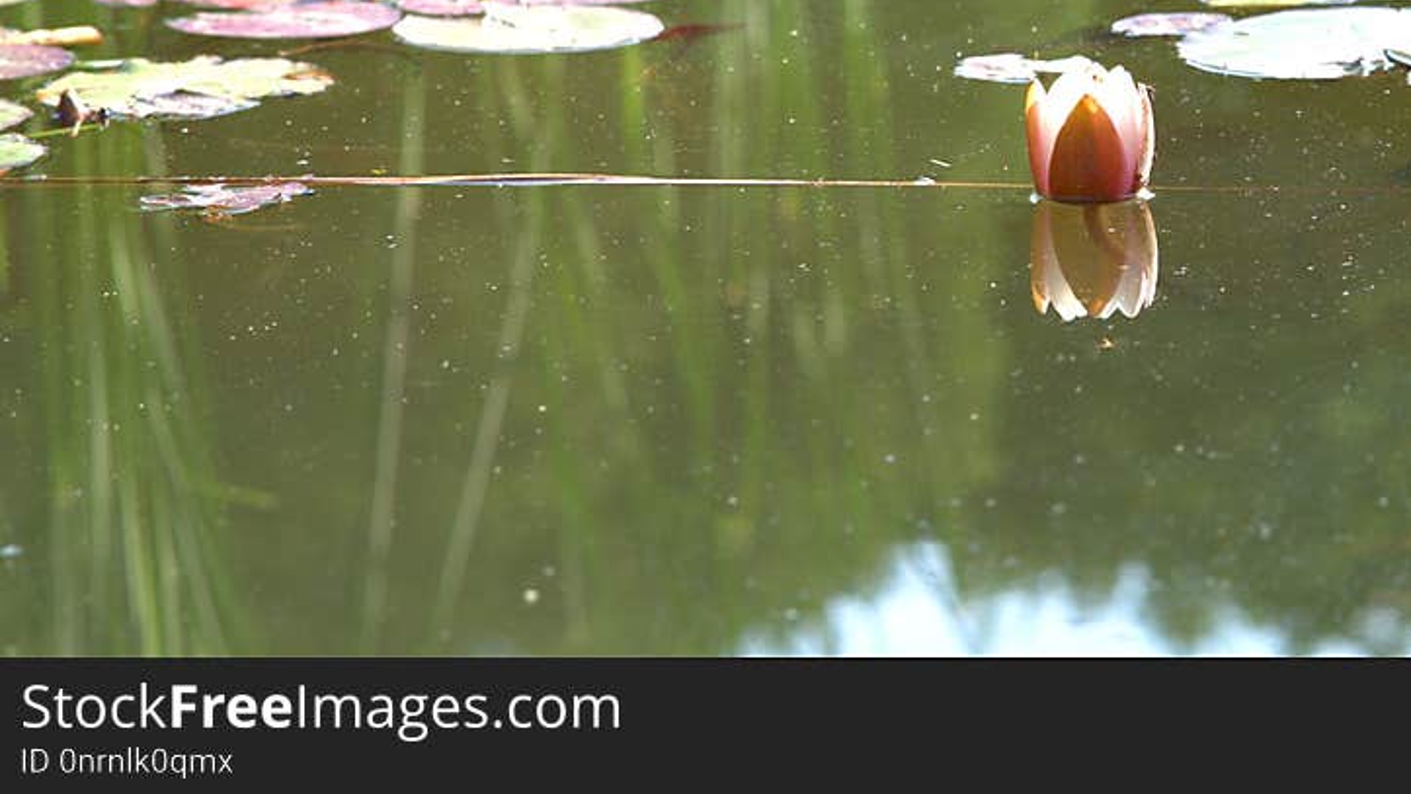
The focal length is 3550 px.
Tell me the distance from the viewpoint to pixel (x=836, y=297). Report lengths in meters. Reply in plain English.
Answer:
The range from the camera to pixel (x=836, y=297) is 1.61 m.
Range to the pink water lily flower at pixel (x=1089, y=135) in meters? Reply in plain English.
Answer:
The photo places the pink water lily flower at pixel (x=1089, y=135) at a depth of 1.68 m.
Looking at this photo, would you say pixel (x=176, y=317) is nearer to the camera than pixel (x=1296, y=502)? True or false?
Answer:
false
